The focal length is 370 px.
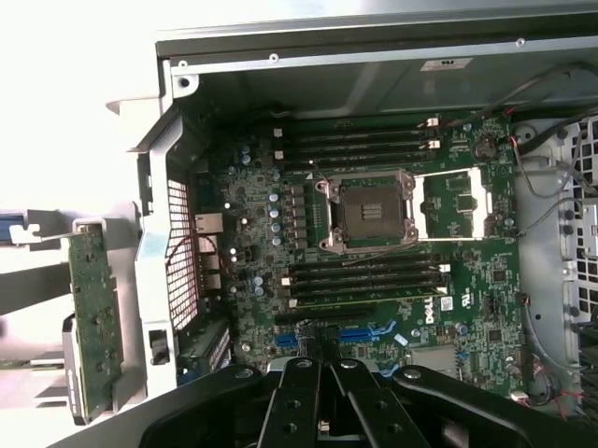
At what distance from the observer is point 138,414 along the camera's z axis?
0.264 ft

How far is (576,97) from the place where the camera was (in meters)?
0.336

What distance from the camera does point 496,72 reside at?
0.860ft

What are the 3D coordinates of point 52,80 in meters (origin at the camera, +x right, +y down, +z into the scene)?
(-0.246, -0.149, 0.365)

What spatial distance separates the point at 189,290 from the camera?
298 mm

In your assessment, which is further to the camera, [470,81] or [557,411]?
[557,411]

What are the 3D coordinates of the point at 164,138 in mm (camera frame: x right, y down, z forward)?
(-78, -53, 215)

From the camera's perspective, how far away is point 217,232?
0.323 metres

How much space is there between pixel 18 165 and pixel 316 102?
307 millimetres

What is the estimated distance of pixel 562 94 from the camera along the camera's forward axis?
325 mm

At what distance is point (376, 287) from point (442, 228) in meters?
0.087

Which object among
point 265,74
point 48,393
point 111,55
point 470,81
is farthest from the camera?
point 48,393

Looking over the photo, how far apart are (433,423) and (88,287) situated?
294 millimetres

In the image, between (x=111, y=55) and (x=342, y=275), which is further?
(x=342, y=275)

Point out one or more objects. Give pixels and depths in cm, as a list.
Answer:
- open computer case [375,75]: 25.5 cm
- gpu [93,317]: 30.6 cm

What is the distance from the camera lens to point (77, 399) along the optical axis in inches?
11.51

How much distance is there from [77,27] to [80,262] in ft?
0.795

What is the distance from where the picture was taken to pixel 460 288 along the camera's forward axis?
0.357 meters
